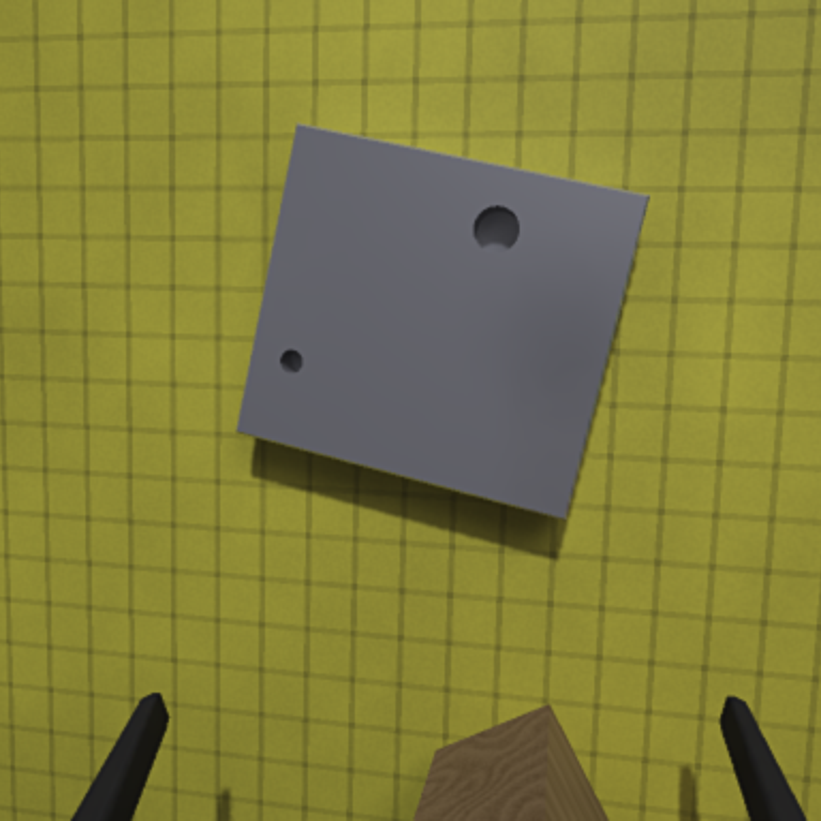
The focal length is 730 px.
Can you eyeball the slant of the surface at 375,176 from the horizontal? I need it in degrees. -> 0°
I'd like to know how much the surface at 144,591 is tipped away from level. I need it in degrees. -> 0°
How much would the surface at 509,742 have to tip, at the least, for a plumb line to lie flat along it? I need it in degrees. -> 0°
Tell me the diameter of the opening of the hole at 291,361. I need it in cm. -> 0.5 cm
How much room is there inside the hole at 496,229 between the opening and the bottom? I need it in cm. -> 0.6 cm
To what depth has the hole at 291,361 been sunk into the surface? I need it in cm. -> 0.5 cm
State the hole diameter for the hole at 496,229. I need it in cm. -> 0.8 cm
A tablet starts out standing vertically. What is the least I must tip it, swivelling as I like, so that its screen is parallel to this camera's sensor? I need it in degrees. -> 77°
